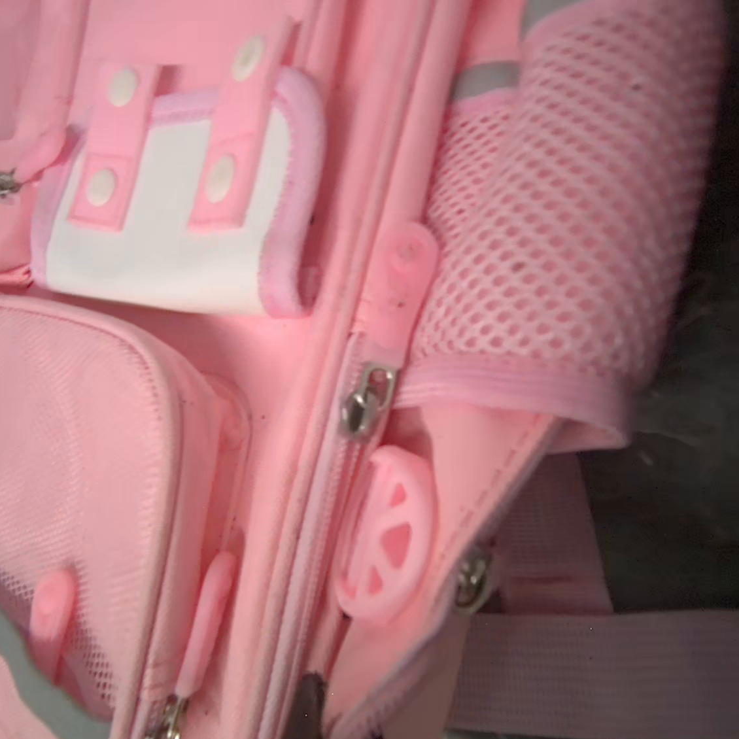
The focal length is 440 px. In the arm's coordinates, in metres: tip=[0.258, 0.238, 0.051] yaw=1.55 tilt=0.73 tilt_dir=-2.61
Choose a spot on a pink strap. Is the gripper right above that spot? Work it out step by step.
Pink strap: at (668, 682)
Going straight down, the gripper lands at: (337, 648)
Error right in the picture ≈ 0.068 m
Error up in the picture ≈ -0.013 m
Picture right, in the arm's axes = (cos(yaw), sin(yaw)) = (cos(1.55), sin(1.55)) = (0.021, 1.000)
Picture up, in the arm's axes = (-sin(yaw), cos(yaw)) = (-1.000, 0.021)
Move = error right · picture right + error up · picture up = 0.068 · (0.021, 1.000) + (-0.013) · (-1.000, 0.021) = (0.014, 0.068) m
Goal = tip + move = (0.258, 0.238) + (0.014, 0.068) = (0.272, 0.306) m
Distance to move = √(0.014² + 0.068²) = 0.069 m
Lined up (within 0.02 m)? 0.069 ≥ 0.02, so no
